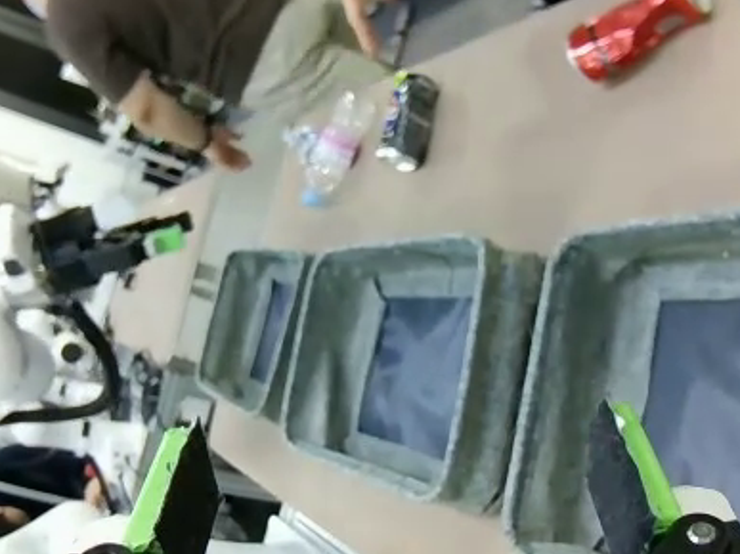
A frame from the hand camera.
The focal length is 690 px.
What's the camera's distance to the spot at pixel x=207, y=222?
2.034 m
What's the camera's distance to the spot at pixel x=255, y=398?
1.017 m
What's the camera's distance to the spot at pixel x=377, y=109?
0.964 m
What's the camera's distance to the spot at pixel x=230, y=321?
1.084 m
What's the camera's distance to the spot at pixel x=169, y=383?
1.917 m
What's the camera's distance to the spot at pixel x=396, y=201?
0.845 m
